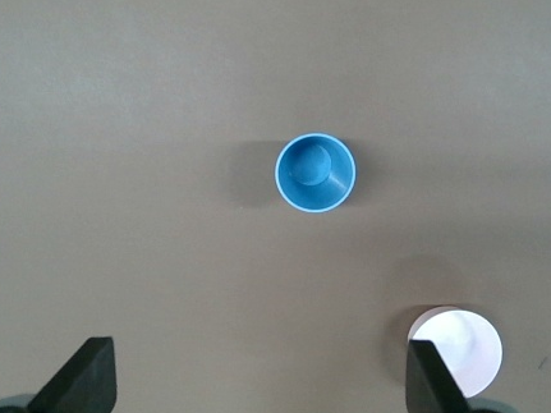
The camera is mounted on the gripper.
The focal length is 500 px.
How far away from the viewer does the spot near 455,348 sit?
65 cm
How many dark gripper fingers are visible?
Two dark gripper fingers are visible.
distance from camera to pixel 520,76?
60 cm
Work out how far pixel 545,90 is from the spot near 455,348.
35 cm
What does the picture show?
It shows a blue cup and a white round object on a plain greyish-beige surface, with dark gripper fingers along the bottom edge.
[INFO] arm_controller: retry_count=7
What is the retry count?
The retry count is 7.
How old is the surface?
I can't tell the surface's age from a photo.
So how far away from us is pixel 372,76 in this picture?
60 cm
